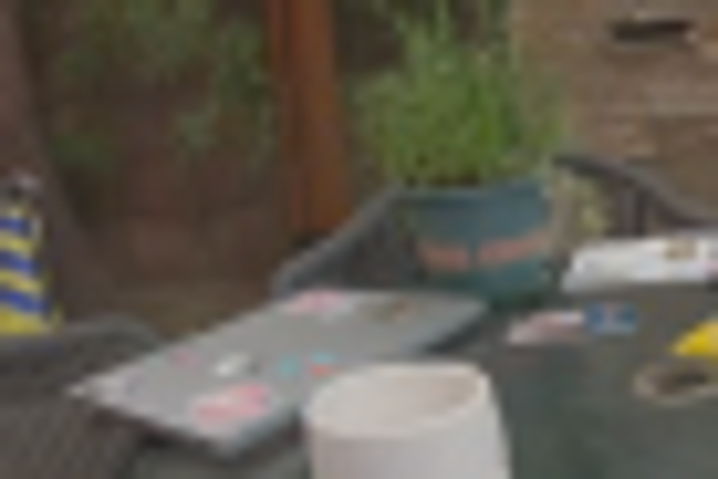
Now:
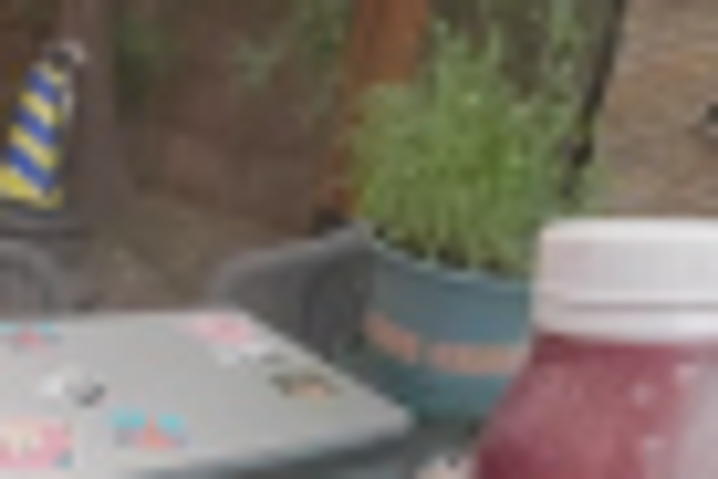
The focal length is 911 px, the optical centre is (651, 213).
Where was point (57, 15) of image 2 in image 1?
out of view
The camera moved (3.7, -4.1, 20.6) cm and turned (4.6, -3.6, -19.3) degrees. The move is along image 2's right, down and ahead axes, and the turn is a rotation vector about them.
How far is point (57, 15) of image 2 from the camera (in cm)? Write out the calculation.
In image 1: out of view, so can't triangulate
Depth ≈ 275.0 cm
